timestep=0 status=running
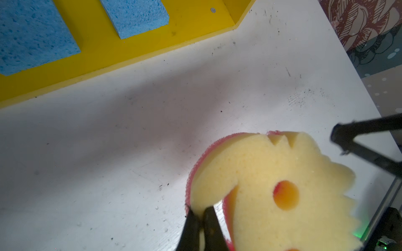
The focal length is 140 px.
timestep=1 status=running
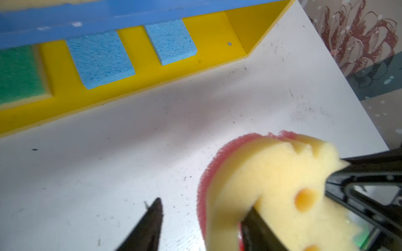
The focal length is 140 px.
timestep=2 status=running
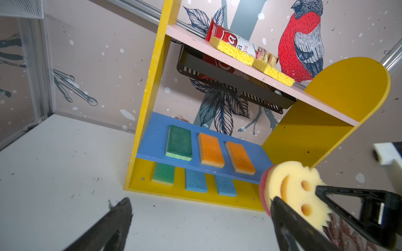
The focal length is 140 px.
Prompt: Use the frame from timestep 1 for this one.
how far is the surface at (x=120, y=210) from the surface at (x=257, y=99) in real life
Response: distance from the surface at (x=257, y=99) to the surface at (x=120, y=210) is roughly 319mm

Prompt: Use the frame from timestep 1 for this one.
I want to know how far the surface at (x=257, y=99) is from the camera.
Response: The distance from the camera to the surface at (x=257, y=99) is 317mm.

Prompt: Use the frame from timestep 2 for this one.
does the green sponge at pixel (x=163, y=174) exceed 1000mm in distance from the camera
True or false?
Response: false

